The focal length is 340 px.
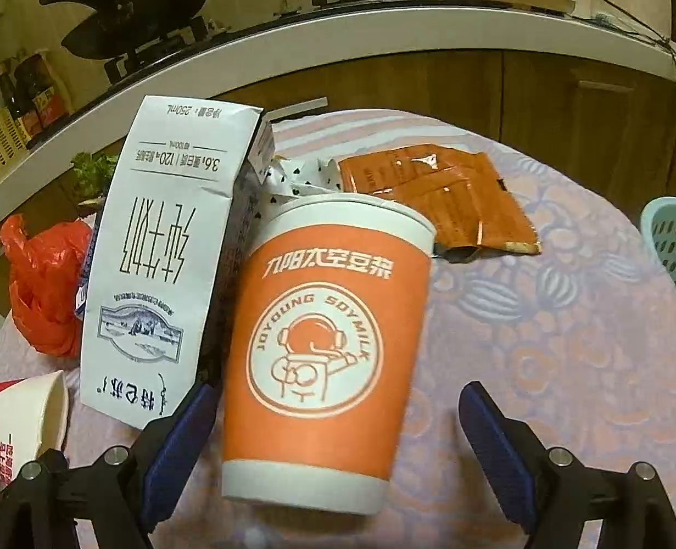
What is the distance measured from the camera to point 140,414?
0.11m

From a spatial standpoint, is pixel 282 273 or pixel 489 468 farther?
pixel 282 273

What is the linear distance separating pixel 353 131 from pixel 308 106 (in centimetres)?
9.5

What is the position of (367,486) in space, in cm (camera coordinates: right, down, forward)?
(0.8, 5.8, 8.0)

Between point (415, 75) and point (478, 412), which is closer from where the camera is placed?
point (478, 412)

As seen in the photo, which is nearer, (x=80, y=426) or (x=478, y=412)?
(x=478, y=412)

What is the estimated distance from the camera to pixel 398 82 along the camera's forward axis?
342 mm

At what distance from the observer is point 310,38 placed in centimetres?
28.2

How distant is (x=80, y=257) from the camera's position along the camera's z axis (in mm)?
148

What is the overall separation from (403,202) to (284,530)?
0.565 feet

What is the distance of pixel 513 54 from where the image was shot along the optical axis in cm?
31.4

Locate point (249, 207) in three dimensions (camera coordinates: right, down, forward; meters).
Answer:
(-0.037, -0.029, 0.138)

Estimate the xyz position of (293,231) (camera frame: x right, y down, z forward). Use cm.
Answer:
(-1.7, -1.7, 13.1)

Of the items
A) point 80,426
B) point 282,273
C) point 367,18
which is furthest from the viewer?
point 367,18

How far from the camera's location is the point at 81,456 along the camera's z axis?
0.419 ft

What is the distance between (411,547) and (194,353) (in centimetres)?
10.6

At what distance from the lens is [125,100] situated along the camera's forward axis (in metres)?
0.28

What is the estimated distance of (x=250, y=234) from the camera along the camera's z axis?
146mm

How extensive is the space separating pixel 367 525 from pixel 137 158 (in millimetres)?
165

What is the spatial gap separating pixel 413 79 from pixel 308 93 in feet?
0.40

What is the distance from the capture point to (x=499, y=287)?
6.10 inches

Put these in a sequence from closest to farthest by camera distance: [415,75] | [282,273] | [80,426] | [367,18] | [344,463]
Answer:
[344,463] → [282,273] → [80,426] → [367,18] → [415,75]

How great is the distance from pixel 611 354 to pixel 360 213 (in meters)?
0.14
